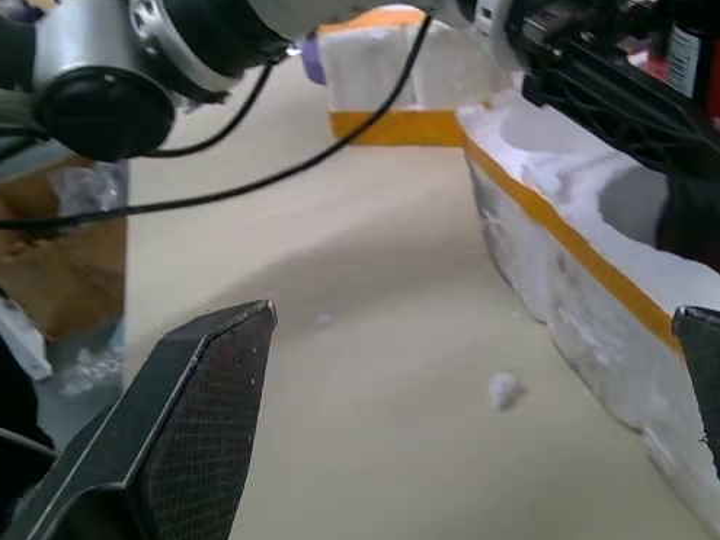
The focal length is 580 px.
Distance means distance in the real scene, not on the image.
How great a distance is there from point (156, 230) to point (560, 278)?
1.217ft

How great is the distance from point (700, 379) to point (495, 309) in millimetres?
254

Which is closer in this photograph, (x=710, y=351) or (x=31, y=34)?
(x=710, y=351)

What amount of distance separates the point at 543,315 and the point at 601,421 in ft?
0.215

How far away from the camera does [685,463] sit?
0.710 ft

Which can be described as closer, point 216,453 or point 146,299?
point 216,453

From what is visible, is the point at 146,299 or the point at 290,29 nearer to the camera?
the point at 290,29

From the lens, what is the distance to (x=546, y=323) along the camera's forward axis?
32.5 centimetres

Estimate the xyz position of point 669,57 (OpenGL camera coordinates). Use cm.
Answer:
(10.5, 7.2, -19.0)

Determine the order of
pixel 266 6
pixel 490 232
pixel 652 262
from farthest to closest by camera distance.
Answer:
1. pixel 490 232
2. pixel 266 6
3. pixel 652 262

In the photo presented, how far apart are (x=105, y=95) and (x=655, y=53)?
249mm

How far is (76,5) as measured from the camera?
11.91 inches

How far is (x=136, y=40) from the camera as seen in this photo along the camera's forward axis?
0.297m

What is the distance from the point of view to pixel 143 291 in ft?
1.471

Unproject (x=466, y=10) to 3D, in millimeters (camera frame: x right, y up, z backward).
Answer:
(44, 107, -238)

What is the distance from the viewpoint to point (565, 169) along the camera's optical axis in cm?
25.0

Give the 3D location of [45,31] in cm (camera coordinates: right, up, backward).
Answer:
(-16.0, 12.1, -30.1)

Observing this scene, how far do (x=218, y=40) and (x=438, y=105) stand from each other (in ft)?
0.764

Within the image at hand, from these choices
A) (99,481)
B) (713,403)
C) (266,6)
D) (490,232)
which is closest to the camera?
(99,481)

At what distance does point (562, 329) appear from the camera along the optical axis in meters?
0.289

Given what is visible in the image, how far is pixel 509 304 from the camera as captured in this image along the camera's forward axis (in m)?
0.343

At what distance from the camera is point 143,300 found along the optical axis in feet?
1.442

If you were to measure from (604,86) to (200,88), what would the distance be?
205 mm
